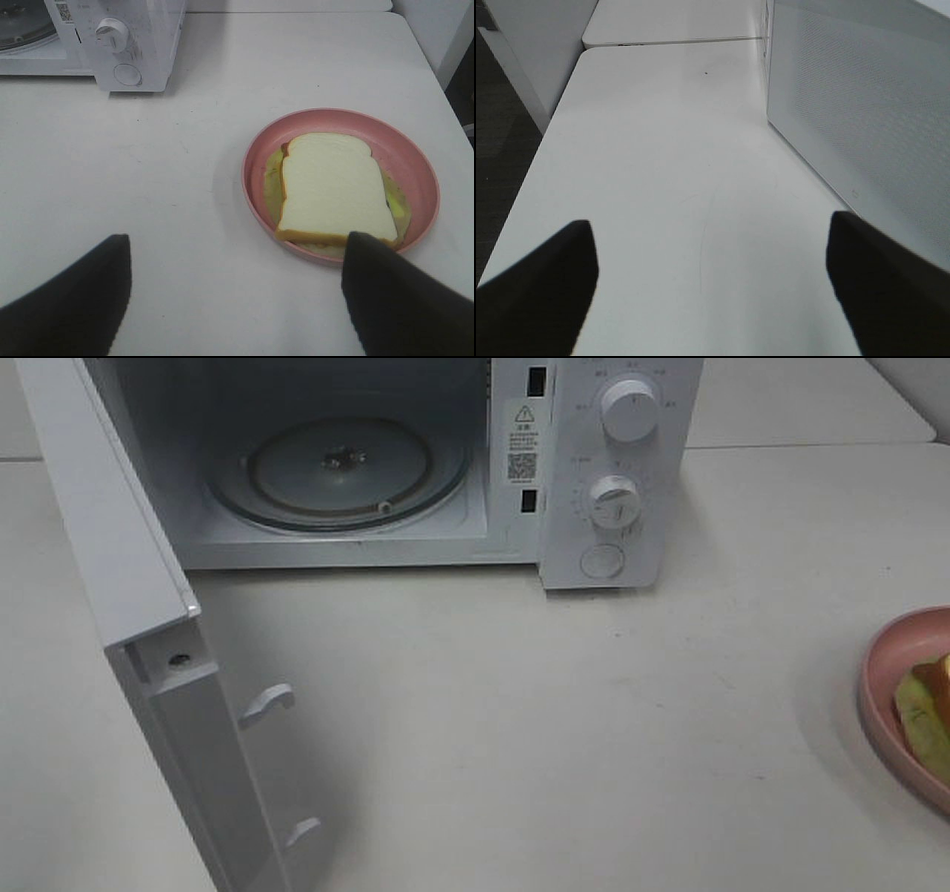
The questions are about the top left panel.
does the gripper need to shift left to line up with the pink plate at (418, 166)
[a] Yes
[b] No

b

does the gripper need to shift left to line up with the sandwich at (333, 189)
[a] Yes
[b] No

b

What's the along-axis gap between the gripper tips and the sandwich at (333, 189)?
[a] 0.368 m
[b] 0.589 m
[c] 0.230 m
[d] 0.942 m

c

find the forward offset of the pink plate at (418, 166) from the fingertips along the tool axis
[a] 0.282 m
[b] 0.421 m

a

